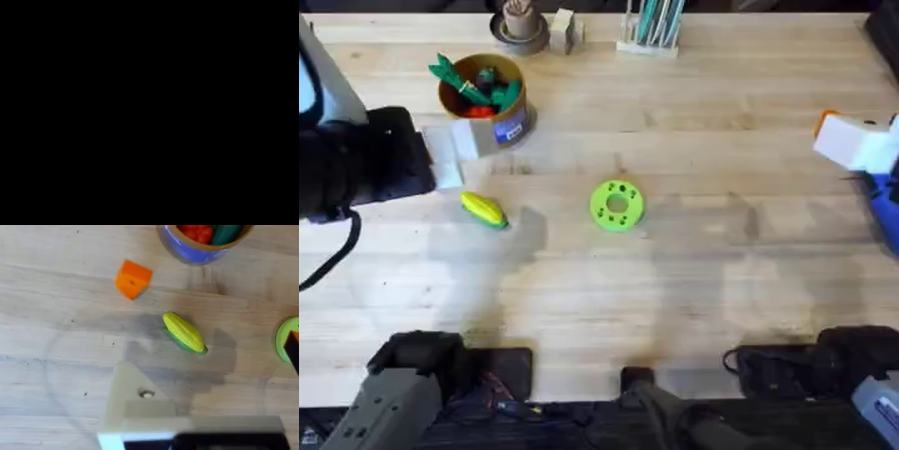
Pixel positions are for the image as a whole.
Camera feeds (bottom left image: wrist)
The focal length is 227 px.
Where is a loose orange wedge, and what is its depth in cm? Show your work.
Pixel: (133, 279)
Edges: (124, 295), (140, 265)
Size in the image = sqrt((140 - 124)^2 + (295 - 265)^2) = 34 px
Actual size ≈ 6.7 cm
Distance from the camera = focal length * actual size / size in the image = 227 * 6.7 / 34 = 44.7 cm
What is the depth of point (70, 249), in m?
0.448
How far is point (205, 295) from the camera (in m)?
0.488
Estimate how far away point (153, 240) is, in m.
0.477
